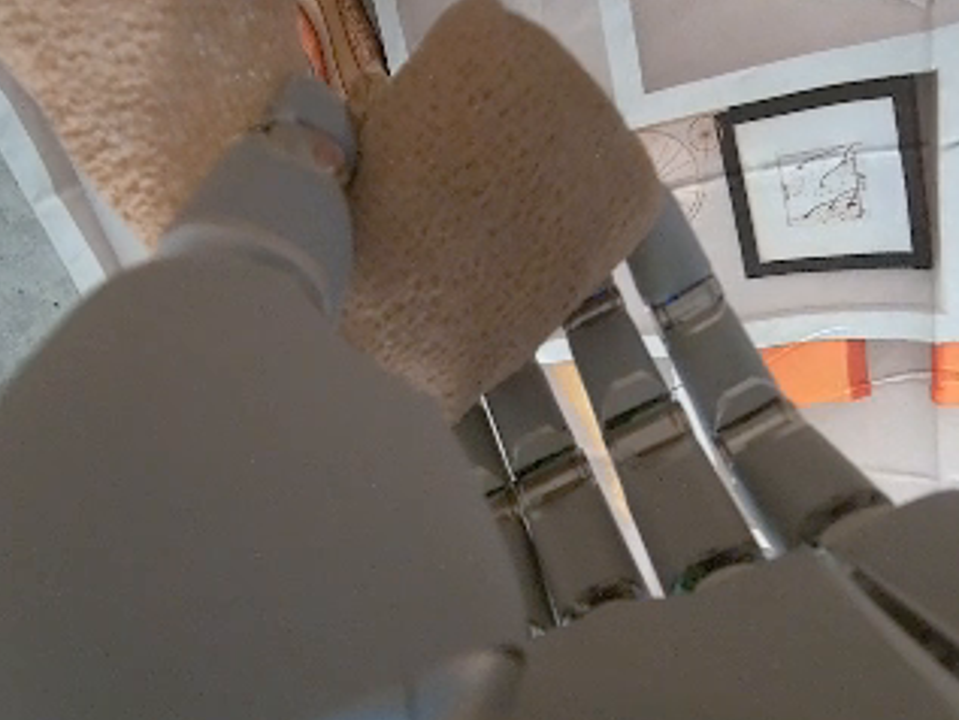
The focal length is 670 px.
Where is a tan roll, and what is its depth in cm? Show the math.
Location: (476, 219)
Opposite edges: (365, 106), (578, 303)
Apparent size = √((578 − 365)² + (303 − 106)²) = 290 px
Real size ≈ 5.0 cm
Distance from the camera = focal length × real size ÷ apparent size = 670 × 5.0 ÷ 290 = 11.6 cm
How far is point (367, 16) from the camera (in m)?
0.464
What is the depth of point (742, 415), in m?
0.114
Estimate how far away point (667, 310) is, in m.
0.128
